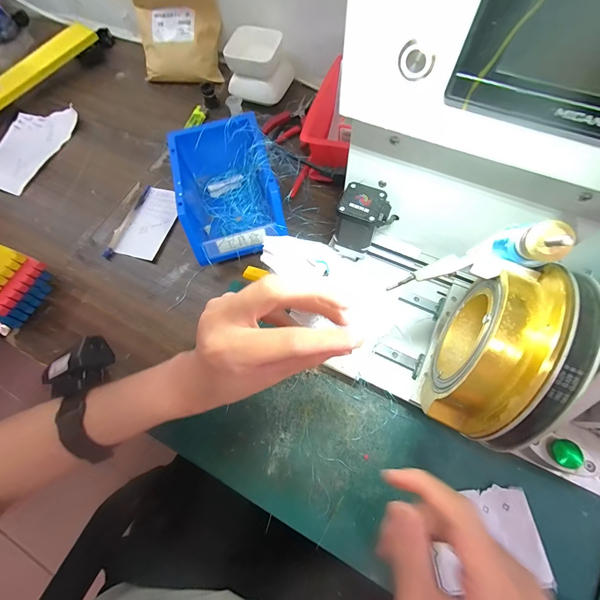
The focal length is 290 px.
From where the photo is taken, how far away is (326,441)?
31.6cm

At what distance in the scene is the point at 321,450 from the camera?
313 millimetres

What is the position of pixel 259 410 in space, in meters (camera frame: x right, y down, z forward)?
(-0.046, 0.125, 0.329)

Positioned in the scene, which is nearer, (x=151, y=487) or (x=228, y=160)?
(x=151, y=487)

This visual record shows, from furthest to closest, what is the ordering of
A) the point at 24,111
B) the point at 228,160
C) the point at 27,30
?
1. the point at 27,30
2. the point at 24,111
3. the point at 228,160

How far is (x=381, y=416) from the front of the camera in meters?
0.321

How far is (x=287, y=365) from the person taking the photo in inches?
8.31

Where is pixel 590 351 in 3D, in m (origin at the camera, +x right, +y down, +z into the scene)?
(0.138, 0.024, 0.138)

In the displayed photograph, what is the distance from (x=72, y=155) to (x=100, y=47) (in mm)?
305

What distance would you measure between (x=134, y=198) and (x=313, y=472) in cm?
46.4

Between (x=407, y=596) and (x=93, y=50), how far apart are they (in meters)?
0.977

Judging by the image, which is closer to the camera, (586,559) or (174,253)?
(586,559)

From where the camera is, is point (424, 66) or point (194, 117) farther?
point (194, 117)

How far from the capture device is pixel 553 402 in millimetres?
142

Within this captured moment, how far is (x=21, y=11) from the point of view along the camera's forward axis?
27.79 inches

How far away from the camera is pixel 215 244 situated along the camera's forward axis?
368 mm

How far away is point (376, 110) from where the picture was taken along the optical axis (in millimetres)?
213

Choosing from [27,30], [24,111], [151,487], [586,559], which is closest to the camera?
[586,559]

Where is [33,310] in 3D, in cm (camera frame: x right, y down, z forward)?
(-36.1, 1.4, 39.4)

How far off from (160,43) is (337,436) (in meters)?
0.718

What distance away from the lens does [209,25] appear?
512 mm

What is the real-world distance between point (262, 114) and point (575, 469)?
61.7 cm

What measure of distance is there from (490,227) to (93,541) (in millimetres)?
542
